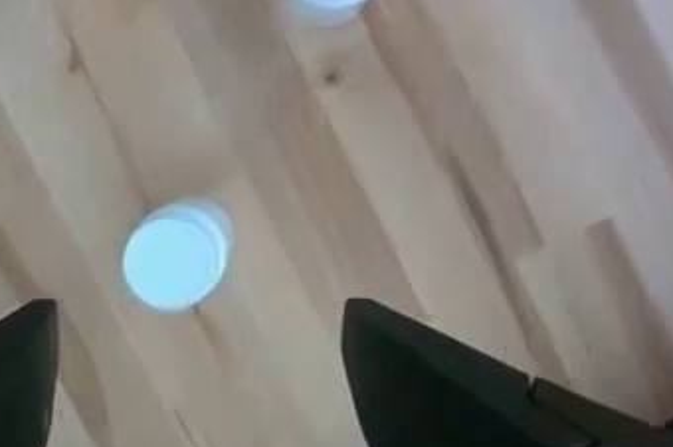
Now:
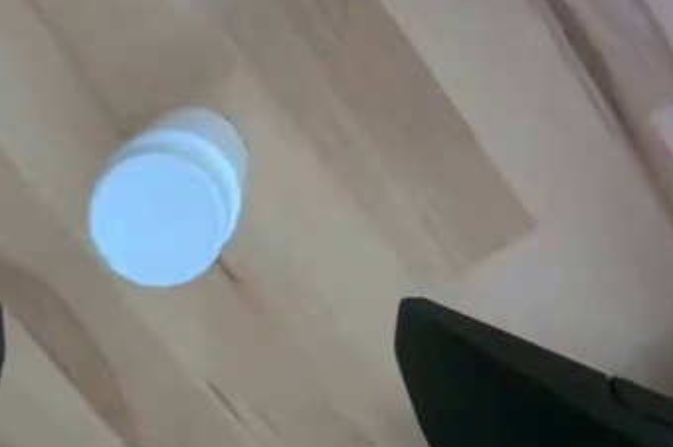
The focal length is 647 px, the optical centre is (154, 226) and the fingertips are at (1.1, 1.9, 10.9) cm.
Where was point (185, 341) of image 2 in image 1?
[162, 372]
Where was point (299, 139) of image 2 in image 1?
[273, 234]
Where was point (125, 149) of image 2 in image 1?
[153, 215]
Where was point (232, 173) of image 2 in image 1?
[224, 246]
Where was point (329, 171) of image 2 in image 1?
[290, 261]
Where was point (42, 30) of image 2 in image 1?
[104, 124]
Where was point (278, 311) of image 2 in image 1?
[236, 361]
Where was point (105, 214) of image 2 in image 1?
[137, 255]
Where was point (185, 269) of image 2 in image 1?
[182, 300]
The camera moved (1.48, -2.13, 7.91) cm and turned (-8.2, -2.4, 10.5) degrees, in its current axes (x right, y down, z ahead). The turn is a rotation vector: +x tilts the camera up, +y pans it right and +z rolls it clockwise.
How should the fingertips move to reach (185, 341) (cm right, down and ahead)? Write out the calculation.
Match in image 1: (162, 372)
Lens distortion: small
Without the rotation = (162, 372) rotated by (8.2, 2.4, -10.5) degrees = (206, 272)
Shift in y = 272 - 341 = -69 px
Pixels from centre = 272 - 226 = 46 px
Depth = (focal length × move down - pixels from centre × move ahead) / shift = (647 × (-2.13) - 46 × 7.91) / (-69) = (-1378.11 - 363.86) / (-69) = -1741.97 / (-69) = 25.2 cm
Right of the camera = (x - centre x) × depth / focal length = (185 - 154) × 25.2 / 647 = 1.2 cm
Down from the camera = (y - centre y) × depth / focal length = (341 - 226) × 25.2 / 647 = 4.5 cm
From the fingertips = (right, down, depth) - fingertips = (1.2, 4.5, 25.2) - (1.1, 1.9, 10.9) = (0.1, 2.6, 14.3) cm
Would the fingertips close on that exact spot? no
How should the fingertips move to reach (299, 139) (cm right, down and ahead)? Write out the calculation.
Match in image 1: (273, 234)
Lens distortion: small
Without the rotation = (273, 234) rotated by (8.2, 2.4, -10.5) degrees = (293, 116)
Shift in y = 116 - 139 = -23 px
Pixels from centre = 116 - 226 = -110 px
Depth = (focal length × move down - pixels from centre × move ahead) / shift = (647 × (-2.13) - (-110) × 7.91) / (-23) = (-1378.11 - (-870.1)) / (-23) = -508.01 / (-23) = 22.1 cm
Right of the camera = (x - centre x) × depth / focal length = (299 - 154) × 22.1 / 647 = 5.0 cm
Down from the camera = (y - centre y) × depth / focal length = (139 - 226) × 22.1 / 647 = -3.0 cm
From the fingertips = (right, down, depth) - fingertips = (5.0, -3.0, 22.1) - (1.1, 1.9, 10.9) = (3.9, -4.9, 11.2) cm
Would the fingertips close on that exact spot? no
